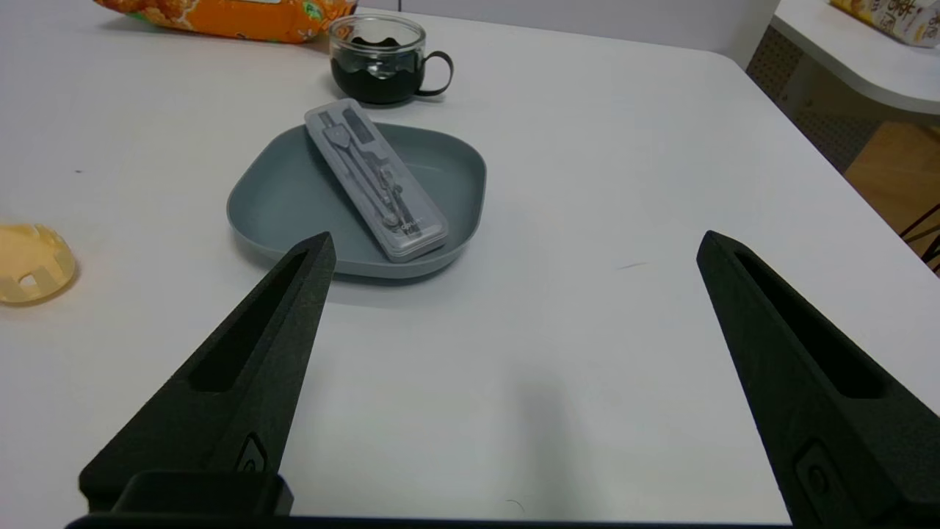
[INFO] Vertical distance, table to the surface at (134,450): 11.7 cm
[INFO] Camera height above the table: 18.2 cm
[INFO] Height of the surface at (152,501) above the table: 12.2 cm
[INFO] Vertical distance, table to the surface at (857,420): 12.5 cm
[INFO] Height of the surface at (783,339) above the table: 12.1 cm
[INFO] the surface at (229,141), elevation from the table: 0.0 cm
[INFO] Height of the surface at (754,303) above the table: 11.9 cm
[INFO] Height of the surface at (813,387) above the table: 12.2 cm
